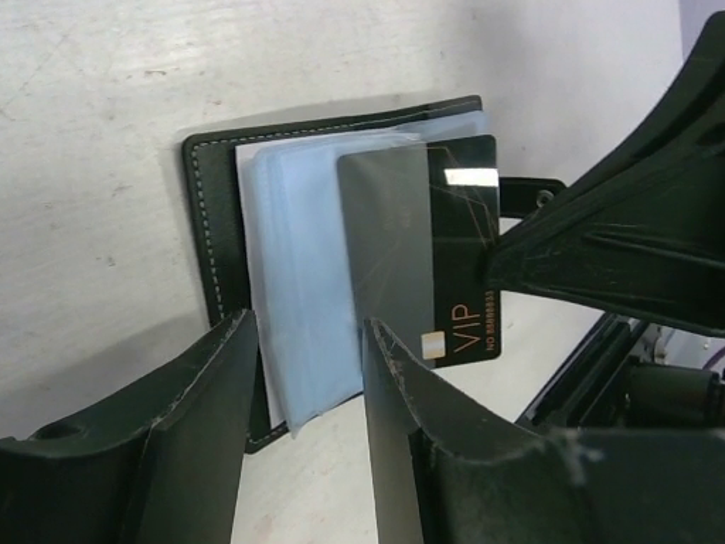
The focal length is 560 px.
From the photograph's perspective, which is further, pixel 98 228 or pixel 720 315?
pixel 720 315

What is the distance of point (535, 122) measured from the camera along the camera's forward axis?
0.335 meters

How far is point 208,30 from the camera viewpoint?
0.167 m

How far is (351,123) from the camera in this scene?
0.197m

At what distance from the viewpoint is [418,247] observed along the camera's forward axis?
196 mm

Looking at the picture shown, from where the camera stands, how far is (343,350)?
20.0 centimetres

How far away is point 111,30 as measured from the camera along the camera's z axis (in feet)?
0.474

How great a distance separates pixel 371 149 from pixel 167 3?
7.6cm

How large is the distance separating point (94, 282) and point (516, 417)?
0.260 meters

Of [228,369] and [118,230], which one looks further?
[118,230]

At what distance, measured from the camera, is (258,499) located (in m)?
0.189

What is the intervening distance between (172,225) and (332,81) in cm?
8.7

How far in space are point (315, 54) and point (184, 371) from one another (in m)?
0.141

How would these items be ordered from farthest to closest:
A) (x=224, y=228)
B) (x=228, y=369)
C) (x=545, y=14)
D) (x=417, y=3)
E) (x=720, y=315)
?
(x=545, y=14), (x=417, y=3), (x=720, y=315), (x=224, y=228), (x=228, y=369)

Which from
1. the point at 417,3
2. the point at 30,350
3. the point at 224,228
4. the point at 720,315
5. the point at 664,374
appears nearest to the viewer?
the point at 30,350

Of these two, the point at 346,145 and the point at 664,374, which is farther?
the point at 664,374

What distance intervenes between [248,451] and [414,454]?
0.426ft

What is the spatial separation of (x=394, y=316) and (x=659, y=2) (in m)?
0.480

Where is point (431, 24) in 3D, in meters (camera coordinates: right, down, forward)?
(0.031, -0.112, 0.253)

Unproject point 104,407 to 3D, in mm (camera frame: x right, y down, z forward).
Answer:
(-39, 21, 82)

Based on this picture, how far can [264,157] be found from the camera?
0.169 m

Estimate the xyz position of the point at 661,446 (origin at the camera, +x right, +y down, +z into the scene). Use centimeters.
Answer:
(1.8, 1.1, 3.5)

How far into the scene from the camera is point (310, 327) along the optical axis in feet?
0.621
